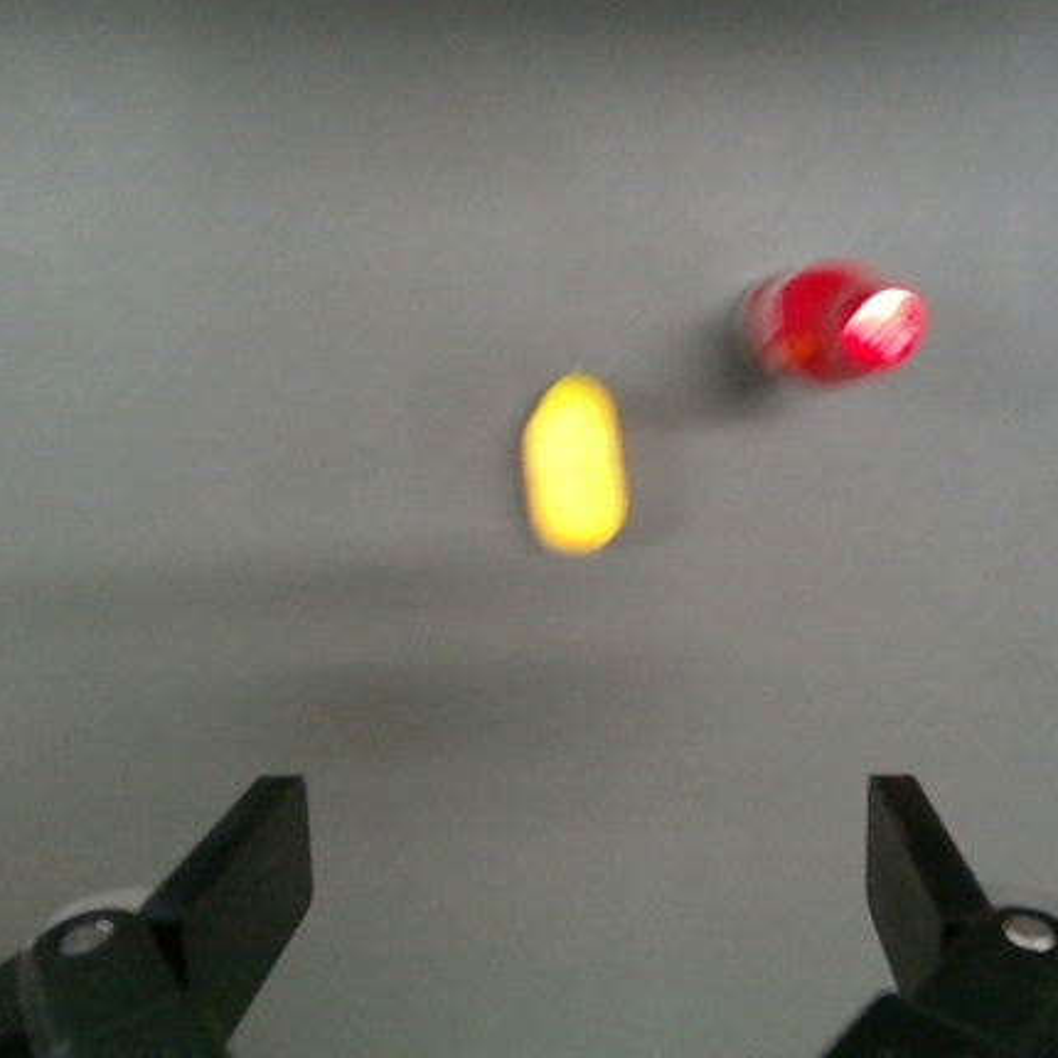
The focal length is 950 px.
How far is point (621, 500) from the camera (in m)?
0.474
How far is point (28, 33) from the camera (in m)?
0.444
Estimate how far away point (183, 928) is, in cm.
10.6
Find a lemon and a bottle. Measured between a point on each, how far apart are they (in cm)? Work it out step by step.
Lemon: pixel (576, 461), depth: about 45.0 cm
Bottle: pixel (837, 323), depth: about 33.7 cm
Offset in the image plane: about 11.1 cm
Depth offset = 45.0 - 33.7 = 11.3 cm
Total distance = sqrt(offset in the image plane^2 + depth offset^2) = sqrt(11.1^2 + 11.3^2) = 15.8 cm
